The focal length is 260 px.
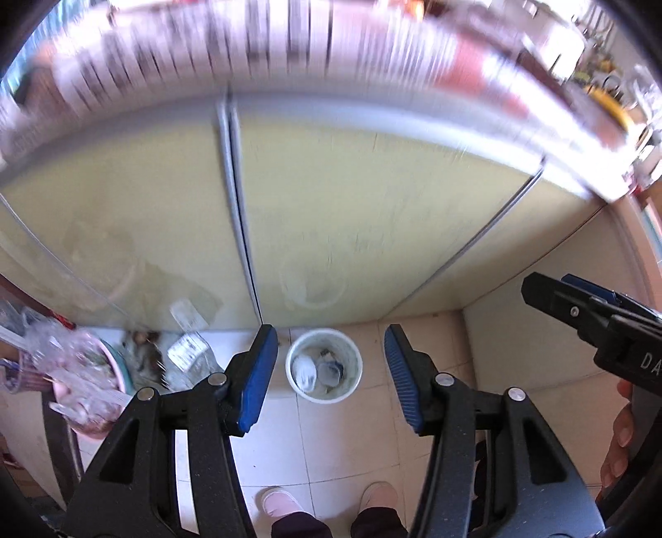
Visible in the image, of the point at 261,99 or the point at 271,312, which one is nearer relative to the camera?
the point at 261,99

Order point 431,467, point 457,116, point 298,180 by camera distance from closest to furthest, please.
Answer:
1. point 431,467
2. point 457,116
3. point 298,180

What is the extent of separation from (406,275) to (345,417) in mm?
460

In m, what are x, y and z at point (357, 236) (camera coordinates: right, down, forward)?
(0.035, -0.042, 0.344)

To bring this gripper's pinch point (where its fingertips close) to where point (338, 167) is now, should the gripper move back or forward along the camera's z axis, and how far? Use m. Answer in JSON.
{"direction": "forward", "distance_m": 0.097}

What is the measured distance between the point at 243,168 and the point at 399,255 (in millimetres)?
284

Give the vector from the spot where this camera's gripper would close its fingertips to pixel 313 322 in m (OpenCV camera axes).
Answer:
(-0.048, 0.116, 0.553)

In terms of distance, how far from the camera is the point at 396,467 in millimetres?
581

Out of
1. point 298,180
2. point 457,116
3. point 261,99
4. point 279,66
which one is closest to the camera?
point 279,66

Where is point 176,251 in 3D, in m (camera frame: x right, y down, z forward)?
(-0.218, -0.021, 0.311)

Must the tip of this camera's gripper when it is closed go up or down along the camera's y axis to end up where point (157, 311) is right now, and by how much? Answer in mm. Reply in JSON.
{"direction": "down", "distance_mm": 67}

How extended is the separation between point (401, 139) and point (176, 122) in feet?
0.62

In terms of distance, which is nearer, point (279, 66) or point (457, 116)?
point (279, 66)

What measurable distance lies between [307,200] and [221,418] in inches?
9.38

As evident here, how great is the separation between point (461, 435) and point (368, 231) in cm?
30.5

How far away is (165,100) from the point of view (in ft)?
0.41

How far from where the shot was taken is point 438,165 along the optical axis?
0.766 ft

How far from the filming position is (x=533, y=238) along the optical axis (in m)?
0.40

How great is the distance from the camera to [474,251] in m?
0.41

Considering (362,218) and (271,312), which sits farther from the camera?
(271,312)

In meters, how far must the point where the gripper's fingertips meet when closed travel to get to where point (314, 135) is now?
0.15

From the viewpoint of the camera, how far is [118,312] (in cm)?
47.0

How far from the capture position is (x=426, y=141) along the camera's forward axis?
0.663ft

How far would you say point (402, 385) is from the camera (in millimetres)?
82

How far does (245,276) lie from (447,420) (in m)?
0.39

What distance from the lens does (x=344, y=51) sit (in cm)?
12.1

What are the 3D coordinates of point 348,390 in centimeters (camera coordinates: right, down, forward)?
(3.8, 27.9, 52.9)
